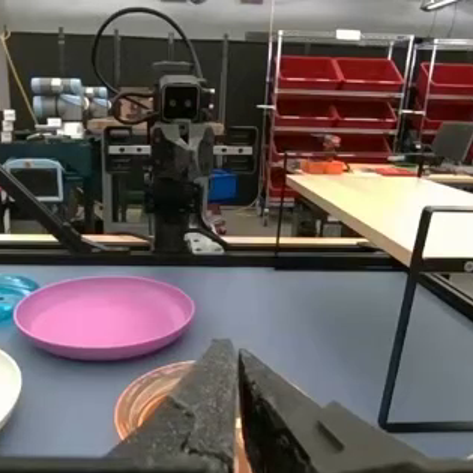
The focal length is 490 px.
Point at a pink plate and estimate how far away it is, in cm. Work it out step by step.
Location: (110, 317)
Edge pixels: (14, 318), (191, 318)
Span in the image = 191 - 14 = 177 px
True span ≈ 18.6 cm
Depth = focal length · true span / span in the image = 490 · 18.6 / 177 = 51.5 cm
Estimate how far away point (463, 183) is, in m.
2.978
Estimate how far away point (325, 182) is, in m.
0.637
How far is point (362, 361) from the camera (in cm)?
48.0
